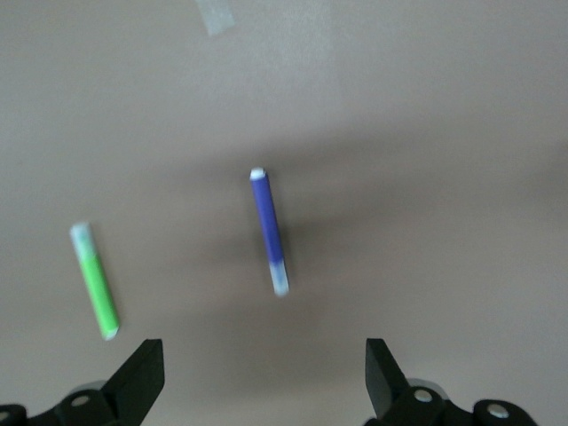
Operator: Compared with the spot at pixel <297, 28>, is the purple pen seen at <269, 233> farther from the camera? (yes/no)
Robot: Yes.
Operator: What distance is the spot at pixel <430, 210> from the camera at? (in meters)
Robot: 0.340
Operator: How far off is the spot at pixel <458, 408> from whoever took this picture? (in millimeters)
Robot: 105
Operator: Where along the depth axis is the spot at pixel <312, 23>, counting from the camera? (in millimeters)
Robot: 286
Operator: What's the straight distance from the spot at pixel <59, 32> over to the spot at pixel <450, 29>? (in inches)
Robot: 13.0
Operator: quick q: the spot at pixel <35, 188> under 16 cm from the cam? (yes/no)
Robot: No.
